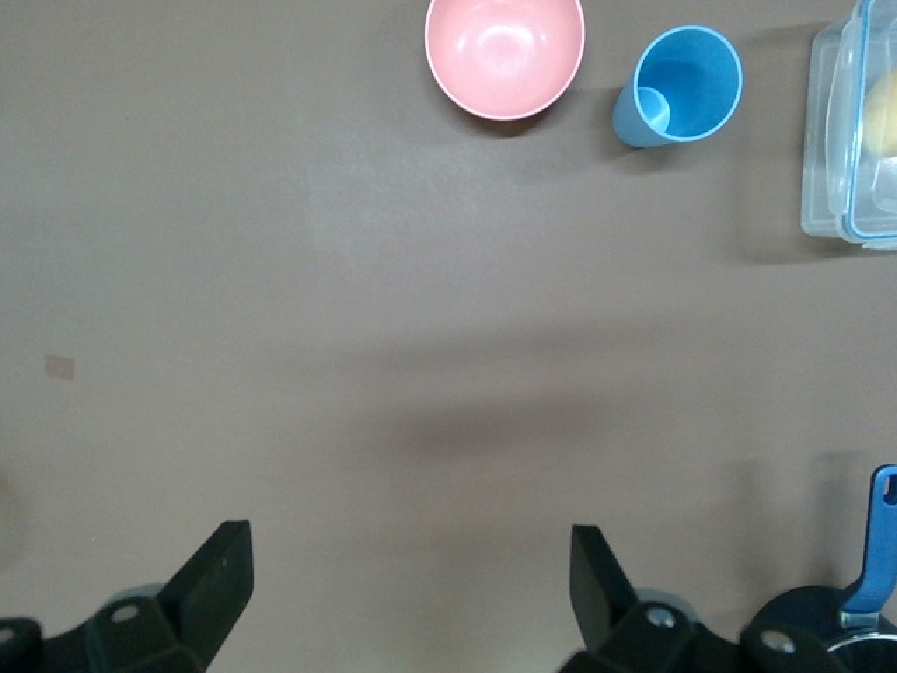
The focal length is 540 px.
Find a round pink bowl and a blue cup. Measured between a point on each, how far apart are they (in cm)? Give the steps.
Round pink bowl: pixel (506, 56), depth ≈ 49.8 cm
Blue cup: pixel (680, 94), depth ≈ 48.3 cm
Offset in the image plane ≈ 16.0 cm
Depth offset = 49.8 − 48.3 = 1.5 cm
Straight-line distance = √(offset in the image plane² + depth offset²) = √(16.0² + 1.5²) = 16.1 cm
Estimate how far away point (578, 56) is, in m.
0.458
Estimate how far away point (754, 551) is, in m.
0.587
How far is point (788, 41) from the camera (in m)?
0.505
